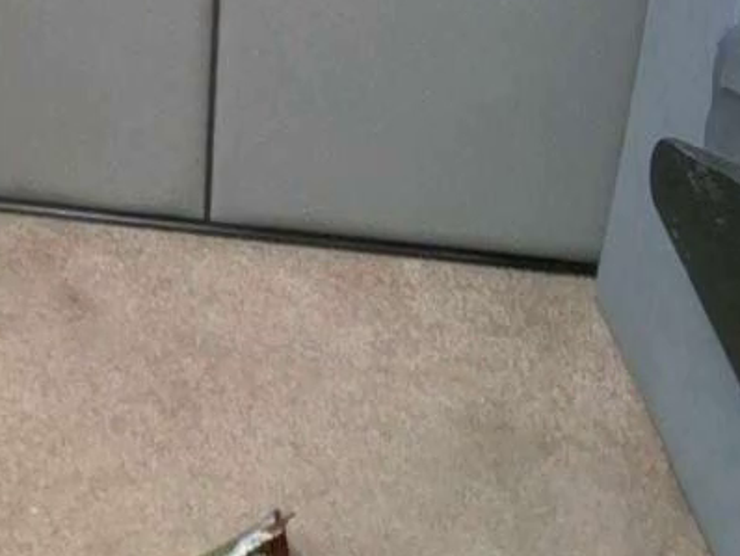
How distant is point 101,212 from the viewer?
891 mm

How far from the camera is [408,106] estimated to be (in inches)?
34.43

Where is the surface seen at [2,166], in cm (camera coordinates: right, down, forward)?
(-36.5, -8.2, 85.7)

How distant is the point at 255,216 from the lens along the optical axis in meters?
0.920

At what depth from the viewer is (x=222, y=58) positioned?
83.1 centimetres

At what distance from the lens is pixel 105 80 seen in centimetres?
82.7

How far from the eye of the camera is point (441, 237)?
3.073 ft

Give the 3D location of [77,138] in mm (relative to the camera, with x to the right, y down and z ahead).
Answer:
(-286, -102, 854)

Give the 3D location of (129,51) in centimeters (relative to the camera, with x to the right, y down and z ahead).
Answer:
(-22.4, -15.9, 81.7)

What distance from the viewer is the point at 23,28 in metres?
0.790

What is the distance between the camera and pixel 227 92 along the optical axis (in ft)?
2.786

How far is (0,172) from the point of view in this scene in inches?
33.82
